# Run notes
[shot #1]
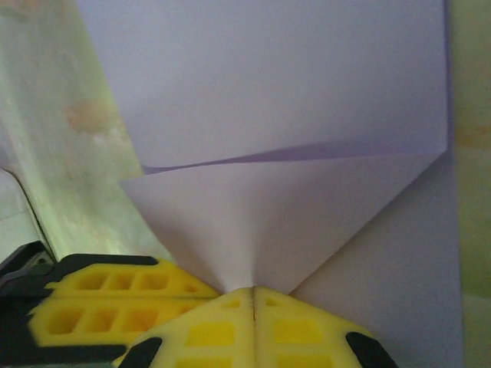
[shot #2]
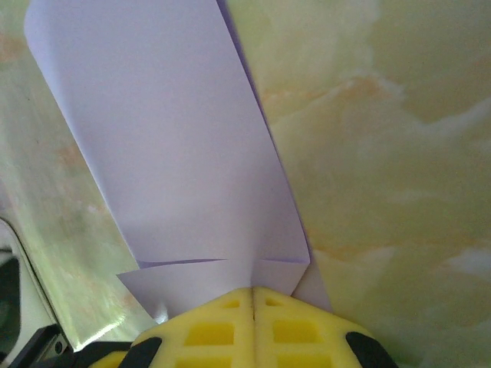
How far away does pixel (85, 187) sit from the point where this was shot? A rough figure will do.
About 17 cm
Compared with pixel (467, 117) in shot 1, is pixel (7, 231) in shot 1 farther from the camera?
Yes
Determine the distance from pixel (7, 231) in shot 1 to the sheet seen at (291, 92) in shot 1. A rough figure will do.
About 49 cm
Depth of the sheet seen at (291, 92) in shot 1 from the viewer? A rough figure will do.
About 6 cm
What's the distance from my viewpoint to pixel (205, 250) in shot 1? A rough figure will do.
About 11 cm
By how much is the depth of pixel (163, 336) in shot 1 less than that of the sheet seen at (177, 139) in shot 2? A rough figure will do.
3 cm
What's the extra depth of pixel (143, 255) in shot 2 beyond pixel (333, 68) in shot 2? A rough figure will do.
About 9 cm
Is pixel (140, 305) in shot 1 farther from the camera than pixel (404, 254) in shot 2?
Yes
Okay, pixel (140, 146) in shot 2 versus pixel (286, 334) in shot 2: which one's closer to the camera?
Pixel (286, 334) in shot 2
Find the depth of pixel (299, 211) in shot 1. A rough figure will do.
About 7 cm
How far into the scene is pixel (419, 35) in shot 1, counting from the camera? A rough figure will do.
About 4 cm
